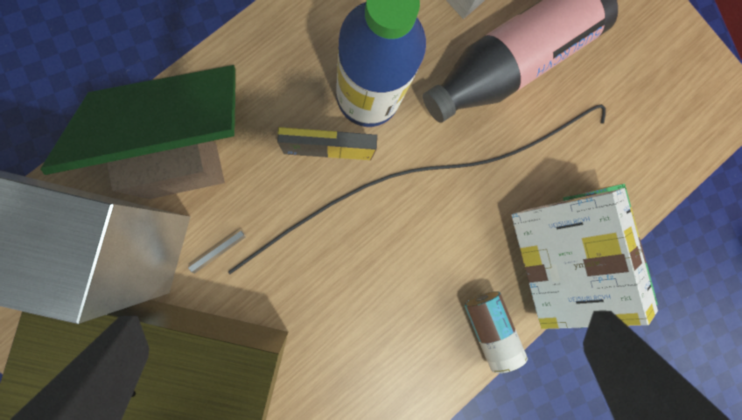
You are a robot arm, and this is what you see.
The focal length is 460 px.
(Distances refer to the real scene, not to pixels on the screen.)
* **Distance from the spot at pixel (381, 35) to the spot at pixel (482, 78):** 0.14 m
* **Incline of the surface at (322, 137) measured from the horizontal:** 0°
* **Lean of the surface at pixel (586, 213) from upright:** 43°
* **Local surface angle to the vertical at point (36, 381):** 90°
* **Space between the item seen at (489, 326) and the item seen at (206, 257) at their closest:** 0.20 m
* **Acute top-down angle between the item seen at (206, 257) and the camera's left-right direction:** 36°
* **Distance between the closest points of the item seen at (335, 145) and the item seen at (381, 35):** 0.02 m
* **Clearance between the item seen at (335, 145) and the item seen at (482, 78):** 0.06 m
